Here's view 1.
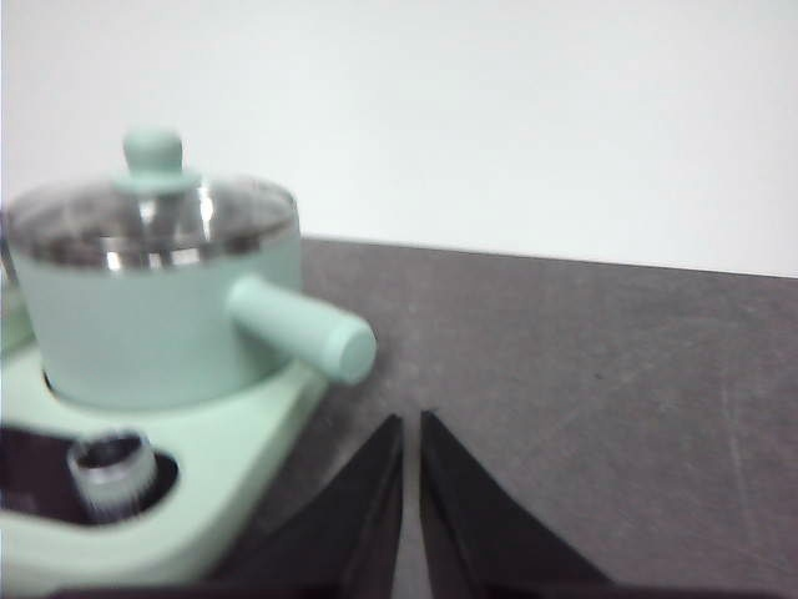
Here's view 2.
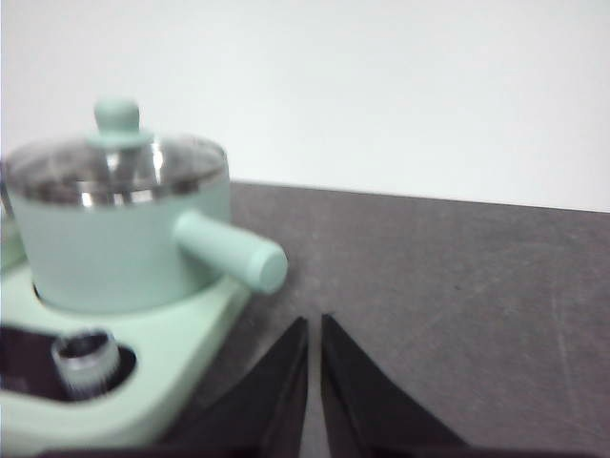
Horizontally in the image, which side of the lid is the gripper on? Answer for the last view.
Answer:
right
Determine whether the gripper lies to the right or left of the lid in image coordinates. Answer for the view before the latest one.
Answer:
right
